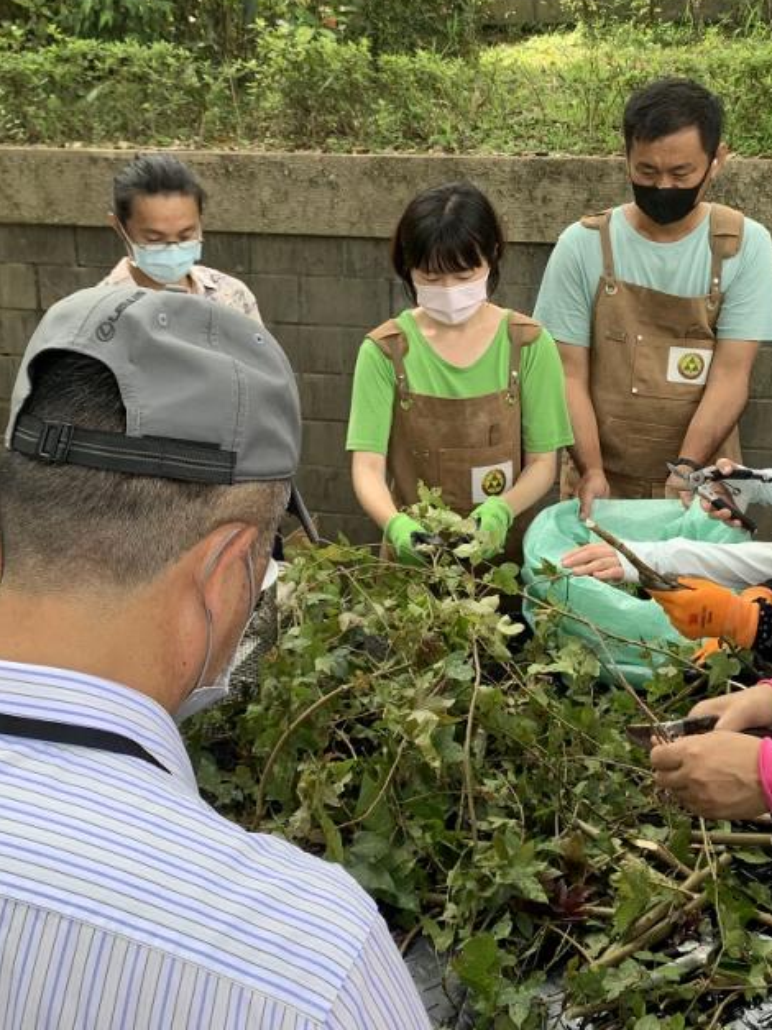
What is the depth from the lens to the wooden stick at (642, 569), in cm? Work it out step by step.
Opposite edges: (587, 524), (679, 588)
True span parallel to the image plane ≈ 23.8 cm
Span in pixels = √((679 − 587)² + (588 − 524)²) = 112 px
Focal length ≈ 1160 px
Depth = focal length × true span ÷ span in pixels = 1160 × 23.8 ÷ 112 = 246.5 cm
